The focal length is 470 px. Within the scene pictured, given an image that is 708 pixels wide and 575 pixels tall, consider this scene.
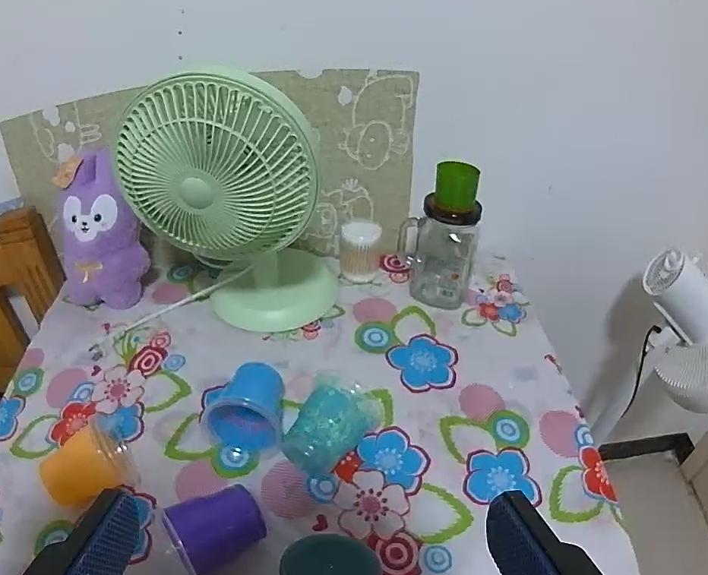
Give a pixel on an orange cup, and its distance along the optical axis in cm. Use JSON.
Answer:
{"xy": [83, 462], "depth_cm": 34.5}

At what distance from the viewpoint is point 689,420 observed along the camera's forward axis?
1.16m

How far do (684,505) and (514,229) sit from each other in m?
1.16

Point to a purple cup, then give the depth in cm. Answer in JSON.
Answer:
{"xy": [216, 527], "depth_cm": 30.9}

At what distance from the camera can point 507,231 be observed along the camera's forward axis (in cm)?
73.1

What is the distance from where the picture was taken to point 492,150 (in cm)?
64.9

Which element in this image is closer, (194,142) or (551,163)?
(194,142)

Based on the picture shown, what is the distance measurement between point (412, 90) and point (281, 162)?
10.98 inches

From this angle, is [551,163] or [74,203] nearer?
[74,203]

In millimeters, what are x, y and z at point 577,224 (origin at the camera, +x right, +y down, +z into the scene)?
(380, -119, 731)

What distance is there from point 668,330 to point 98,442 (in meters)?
0.83

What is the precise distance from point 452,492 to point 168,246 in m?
0.55

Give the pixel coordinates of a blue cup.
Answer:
(243, 405)

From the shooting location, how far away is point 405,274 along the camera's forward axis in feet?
2.25

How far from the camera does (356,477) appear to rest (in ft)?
1.36

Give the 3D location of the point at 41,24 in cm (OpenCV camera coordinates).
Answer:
(-39.9, -38.1, 45.4)

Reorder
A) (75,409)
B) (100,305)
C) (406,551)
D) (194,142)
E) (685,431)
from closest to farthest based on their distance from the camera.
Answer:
(406,551)
(194,142)
(75,409)
(100,305)
(685,431)

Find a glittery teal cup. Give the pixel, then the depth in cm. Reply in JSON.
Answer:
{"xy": [327, 428], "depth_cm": 39.4}

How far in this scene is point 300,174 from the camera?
426 mm

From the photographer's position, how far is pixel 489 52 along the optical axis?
0.56m

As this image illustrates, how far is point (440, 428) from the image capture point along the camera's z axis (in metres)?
0.46
